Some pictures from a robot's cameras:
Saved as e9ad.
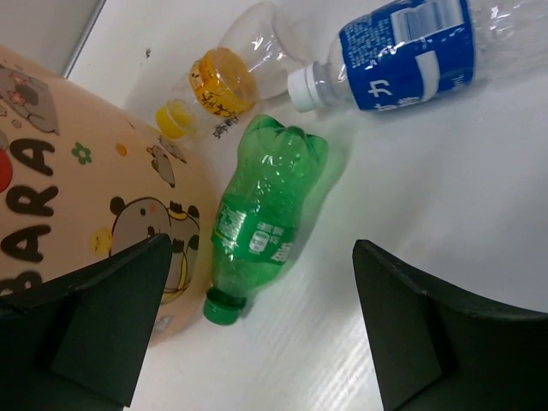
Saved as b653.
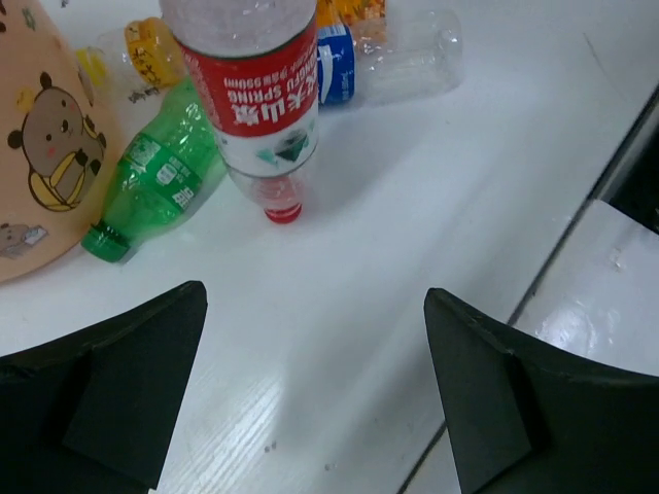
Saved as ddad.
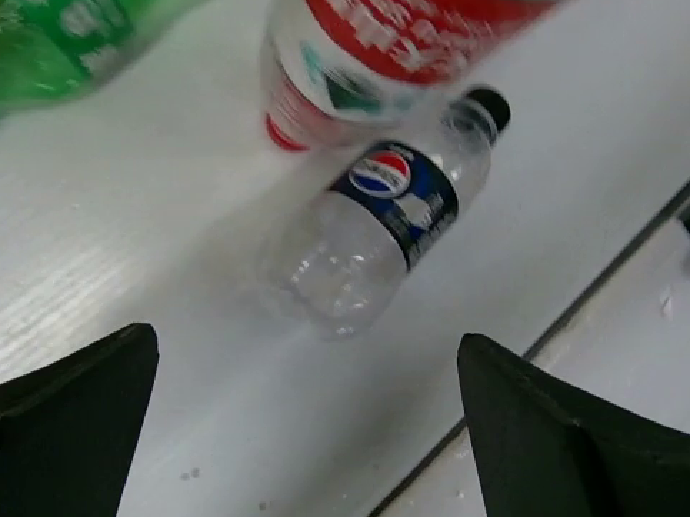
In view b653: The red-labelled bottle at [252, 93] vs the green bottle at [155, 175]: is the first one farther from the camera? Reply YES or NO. NO.
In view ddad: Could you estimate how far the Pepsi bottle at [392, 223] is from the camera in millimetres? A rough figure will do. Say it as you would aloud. Two hundred forty millimetres.
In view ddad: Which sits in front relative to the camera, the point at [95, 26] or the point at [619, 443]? The point at [619, 443].
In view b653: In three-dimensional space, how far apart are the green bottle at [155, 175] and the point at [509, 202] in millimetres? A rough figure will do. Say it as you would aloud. Two hundred eighty-four millimetres.
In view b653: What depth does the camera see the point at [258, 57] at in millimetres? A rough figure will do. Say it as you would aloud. One hundred fifty-eight millimetres.
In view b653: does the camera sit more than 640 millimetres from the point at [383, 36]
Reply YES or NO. NO.
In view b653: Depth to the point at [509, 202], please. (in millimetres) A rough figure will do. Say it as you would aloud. Three hundred forty-three millimetres.
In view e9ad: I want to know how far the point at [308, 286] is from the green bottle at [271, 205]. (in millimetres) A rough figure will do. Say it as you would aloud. Seventy-three millimetres.
